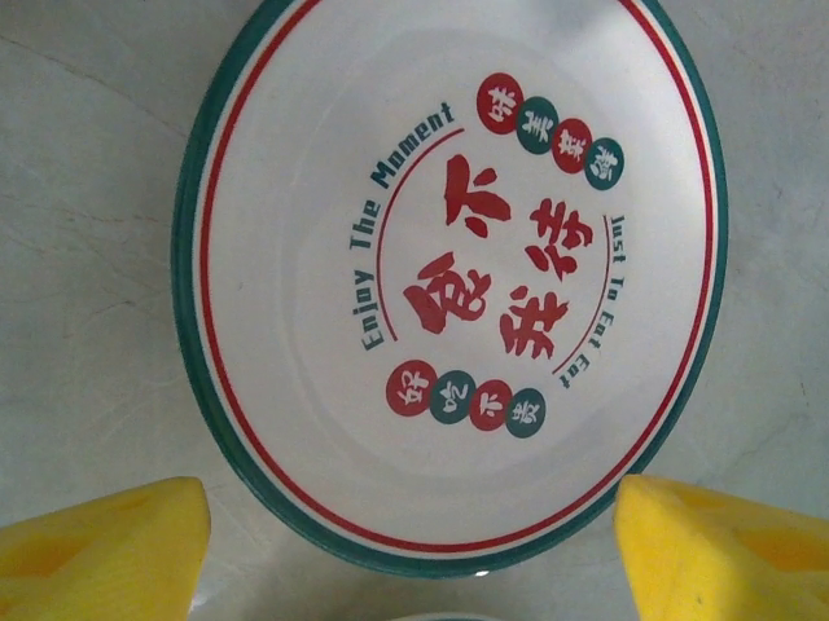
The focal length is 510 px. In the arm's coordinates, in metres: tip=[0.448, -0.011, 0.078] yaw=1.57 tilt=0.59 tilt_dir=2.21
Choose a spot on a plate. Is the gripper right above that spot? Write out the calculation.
Plate: at (450, 233)
Where the gripper would land: (321, 424)
Offset right in the picture: about 0.040 m
Offset up in the picture: about 0.051 m
Picture right, in the arm's axes = (cos(yaw), sin(yaw)) = (cos(1.57), sin(1.57)) = (0.001, 1.000)
Picture up, in the arm's axes = (-sin(yaw), cos(yaw)) = (-1.000, 0.001)
Move = offset right * picture right + offset up * picture up = 0.040 * (0.001, 1.000) + 0.051 * (-1.000, 0.001) = (-0.051, 0.040) m
Goal = tip + move = (0.448, -0.011) + (-0.051, 0.040) = (0.397, 0.029) m
Length of the move = sqrt((-0.051)^2 + 0.040^2) = 0.065 m
Lined up (within 0.02 m)? 0.065 >= 0.02, so no
